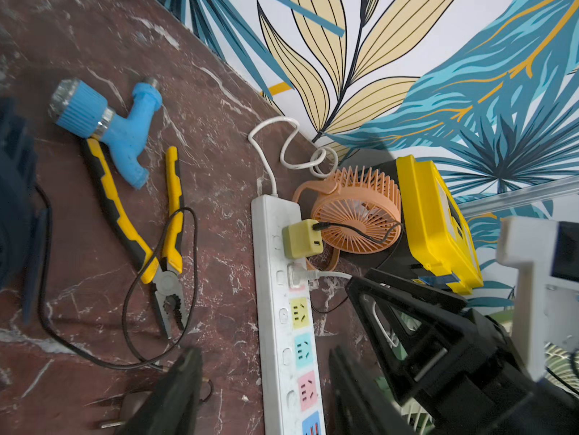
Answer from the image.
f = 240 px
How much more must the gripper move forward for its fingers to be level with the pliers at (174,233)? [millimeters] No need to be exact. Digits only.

142

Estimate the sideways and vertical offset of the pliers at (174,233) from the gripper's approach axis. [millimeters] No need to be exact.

88 left, 33 down

